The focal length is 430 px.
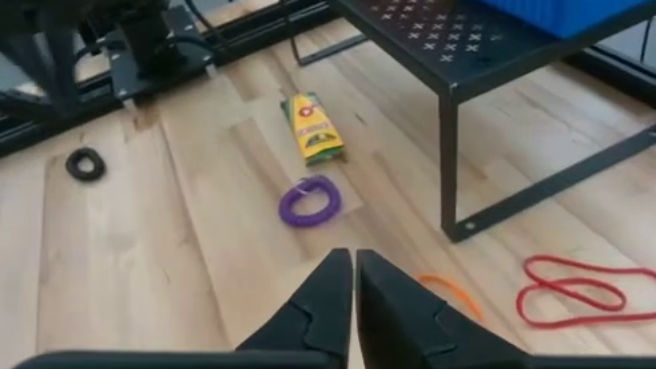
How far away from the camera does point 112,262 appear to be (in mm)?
358

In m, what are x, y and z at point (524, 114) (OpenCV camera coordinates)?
(0.175, -0.063, 0.390)

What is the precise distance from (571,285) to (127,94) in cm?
48.1

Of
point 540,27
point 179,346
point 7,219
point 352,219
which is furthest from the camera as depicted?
point 7,219

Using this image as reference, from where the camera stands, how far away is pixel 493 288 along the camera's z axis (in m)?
0.282

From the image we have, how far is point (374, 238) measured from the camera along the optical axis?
0.327 metres

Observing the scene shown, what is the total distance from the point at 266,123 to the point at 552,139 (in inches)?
10.51

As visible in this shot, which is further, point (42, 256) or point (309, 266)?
point (42, 256)

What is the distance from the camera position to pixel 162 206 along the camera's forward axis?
393 mm

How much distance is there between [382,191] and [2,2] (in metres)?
0.282

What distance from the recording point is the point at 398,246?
12.49 inches

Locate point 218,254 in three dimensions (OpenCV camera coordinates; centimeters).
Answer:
(-8.8, 5.6, 34.3)

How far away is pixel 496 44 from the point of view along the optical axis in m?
0.231

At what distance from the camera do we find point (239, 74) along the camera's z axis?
0.530m

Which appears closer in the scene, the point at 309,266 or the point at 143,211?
the point at 309,266

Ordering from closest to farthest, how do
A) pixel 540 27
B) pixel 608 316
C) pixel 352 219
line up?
pixel 540 27, pixel 608 316, pixel 352 219

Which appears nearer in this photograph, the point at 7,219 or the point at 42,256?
the point at 42,256

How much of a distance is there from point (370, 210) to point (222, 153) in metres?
0.172

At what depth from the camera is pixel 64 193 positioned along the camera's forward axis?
0.435 m

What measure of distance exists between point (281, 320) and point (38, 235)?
426 millimetres

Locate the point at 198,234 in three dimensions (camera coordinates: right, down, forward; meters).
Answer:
(-0.110, 0.042, 0.362)

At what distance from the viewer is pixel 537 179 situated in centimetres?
33.7

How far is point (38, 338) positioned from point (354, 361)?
0.243m
